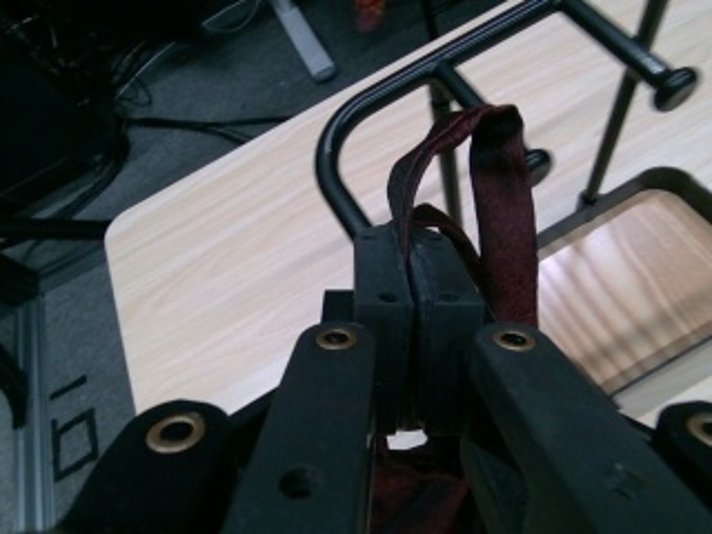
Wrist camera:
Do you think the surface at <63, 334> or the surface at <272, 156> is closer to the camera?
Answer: the surface at <272, 156>
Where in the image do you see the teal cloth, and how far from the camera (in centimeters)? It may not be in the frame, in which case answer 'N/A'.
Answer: N/A
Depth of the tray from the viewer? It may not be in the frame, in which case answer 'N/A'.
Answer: 27.9 cm
